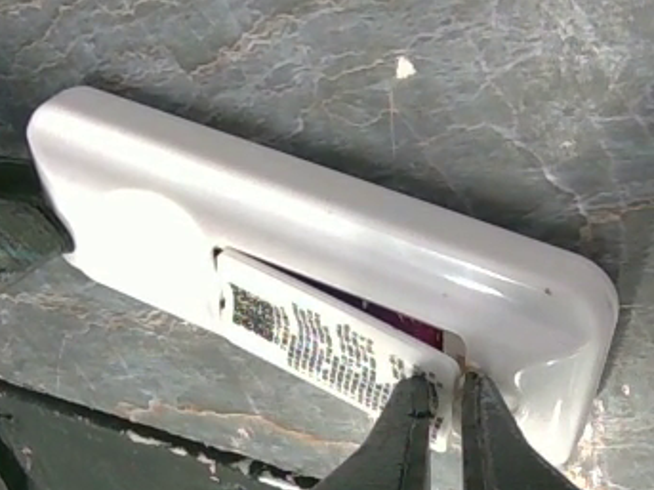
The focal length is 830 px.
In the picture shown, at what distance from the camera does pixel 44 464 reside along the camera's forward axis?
319mm

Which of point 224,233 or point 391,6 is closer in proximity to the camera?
point 391,6

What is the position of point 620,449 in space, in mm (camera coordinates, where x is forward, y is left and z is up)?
(169, -63, -44)

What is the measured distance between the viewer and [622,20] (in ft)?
0.406

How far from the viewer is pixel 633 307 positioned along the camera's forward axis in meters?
0.149

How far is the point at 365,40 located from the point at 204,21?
0.117ft

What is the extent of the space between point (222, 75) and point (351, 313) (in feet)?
0.186

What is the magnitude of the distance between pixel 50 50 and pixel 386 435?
0.130 m

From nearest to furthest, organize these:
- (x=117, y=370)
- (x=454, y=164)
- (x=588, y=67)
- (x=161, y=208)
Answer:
(x=588, y=67)
(x=454, y=164)
(x=161, y=208)
(x=117, y=370)

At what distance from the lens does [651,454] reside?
0.540ft

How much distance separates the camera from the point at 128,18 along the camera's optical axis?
18.0cm

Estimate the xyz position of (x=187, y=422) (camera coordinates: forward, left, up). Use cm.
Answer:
(25.5, 4.1, -5.4)

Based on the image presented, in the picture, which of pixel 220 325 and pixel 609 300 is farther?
pixel 220 325

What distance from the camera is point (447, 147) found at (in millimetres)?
153

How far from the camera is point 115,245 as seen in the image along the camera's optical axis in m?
0.189

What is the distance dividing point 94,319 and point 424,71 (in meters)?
0.142

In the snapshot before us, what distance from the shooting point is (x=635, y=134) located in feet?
0.432

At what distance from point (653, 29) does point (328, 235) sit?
2.64 inches

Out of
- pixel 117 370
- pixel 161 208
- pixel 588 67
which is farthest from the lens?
pixel 117 370

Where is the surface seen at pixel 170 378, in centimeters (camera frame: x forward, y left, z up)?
(24.7, 4.4, -3.9)

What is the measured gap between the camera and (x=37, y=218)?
19.7cm

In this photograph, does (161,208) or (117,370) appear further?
(117,370)

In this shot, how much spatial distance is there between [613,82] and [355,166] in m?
0.056
